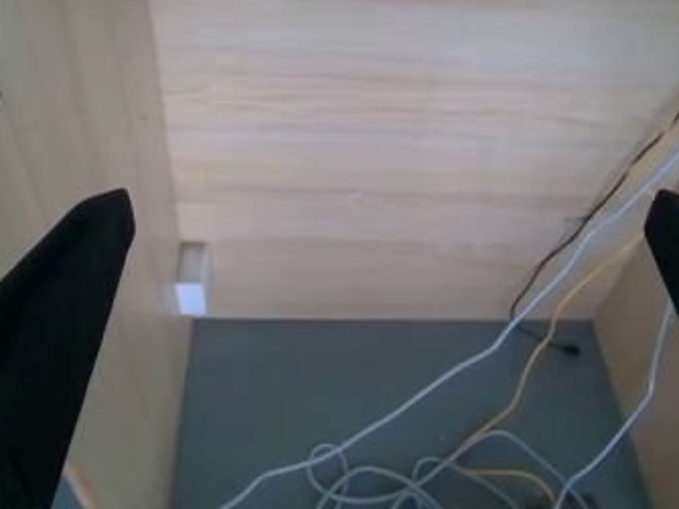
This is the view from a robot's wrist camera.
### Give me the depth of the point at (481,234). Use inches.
around 40.5 inches

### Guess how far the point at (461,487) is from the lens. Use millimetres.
around 1018 millimetres

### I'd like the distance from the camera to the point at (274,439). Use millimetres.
around 1024 millimetres

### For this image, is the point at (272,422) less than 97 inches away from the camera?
yep

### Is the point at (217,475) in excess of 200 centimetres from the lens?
nope

